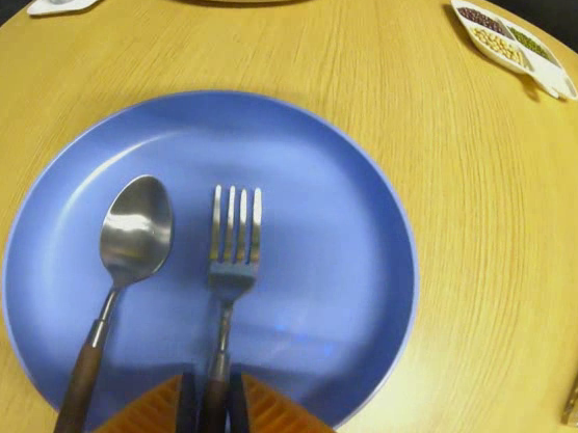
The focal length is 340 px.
- How far off is the spot at [114, 146] from whoever took this picture?
A. 0.089 m
B. 0.179 m
C. 0.045 m
D. 0.022 m
- B
- quick check: the round blue plate at [334, 253] or the spot at [87, 369] closer to cam?
A. the spot at [87, 369]
B. the round blue plate at [334, 253]
- A
- From where this photo was taken, how far away is the spot at [338, 278]?
A. 0.161 m
B. 0.087 m
- A
